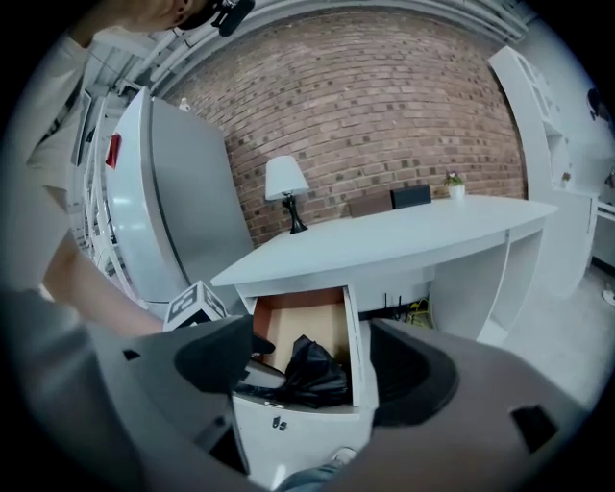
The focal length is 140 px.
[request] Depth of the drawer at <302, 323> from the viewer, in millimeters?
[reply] 433
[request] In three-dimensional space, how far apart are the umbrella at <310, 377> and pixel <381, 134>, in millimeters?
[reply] 1025
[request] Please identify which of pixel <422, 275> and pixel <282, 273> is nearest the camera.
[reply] pixel <282, 273>
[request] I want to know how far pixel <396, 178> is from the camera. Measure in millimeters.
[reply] 681
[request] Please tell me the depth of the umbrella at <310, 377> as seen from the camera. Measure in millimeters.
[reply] 222
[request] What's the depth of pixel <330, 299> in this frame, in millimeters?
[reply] 442
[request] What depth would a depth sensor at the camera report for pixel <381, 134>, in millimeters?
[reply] 618
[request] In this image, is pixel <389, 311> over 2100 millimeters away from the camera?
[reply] no
